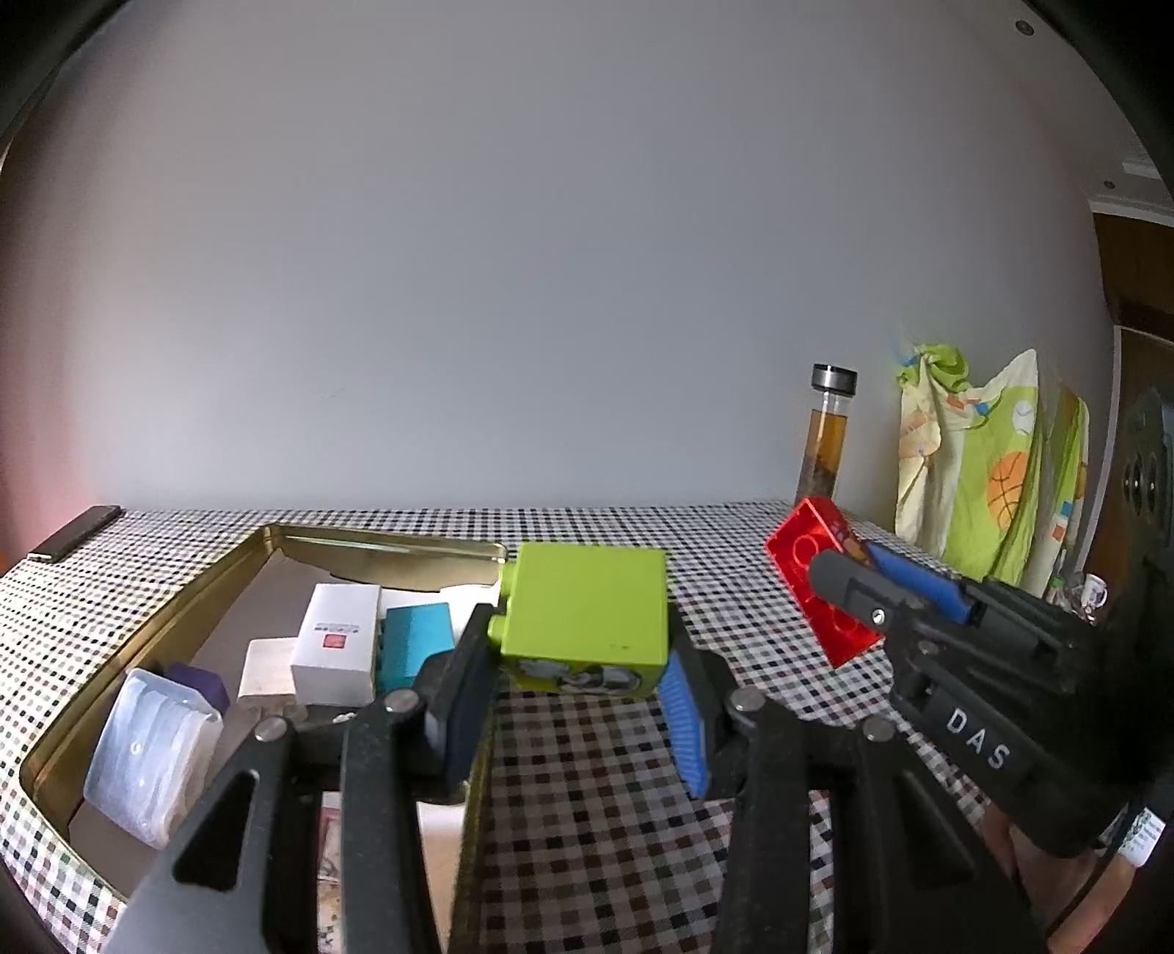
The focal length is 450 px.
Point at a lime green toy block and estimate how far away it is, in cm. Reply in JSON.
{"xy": [585, 624], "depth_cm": 10.2}
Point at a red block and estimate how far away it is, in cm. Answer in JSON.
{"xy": [817, 528], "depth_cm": 16.1}
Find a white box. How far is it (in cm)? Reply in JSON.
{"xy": [332, 664], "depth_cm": 17.4}
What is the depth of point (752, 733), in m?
0.068
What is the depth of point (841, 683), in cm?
25.0
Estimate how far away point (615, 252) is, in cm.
46.9
